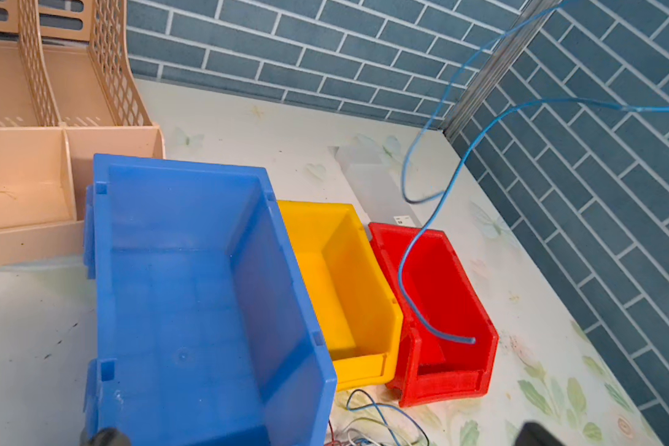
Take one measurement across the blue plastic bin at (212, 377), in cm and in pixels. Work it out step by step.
Actual size ≈ 13.8 cm
Edges: (98, 340), (323, 339)
Size in the image = √((323 − 98)² + (340 − 339)²) = 225 px
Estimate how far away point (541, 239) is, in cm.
77.1
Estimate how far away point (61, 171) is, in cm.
37.1
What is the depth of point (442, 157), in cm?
82.7
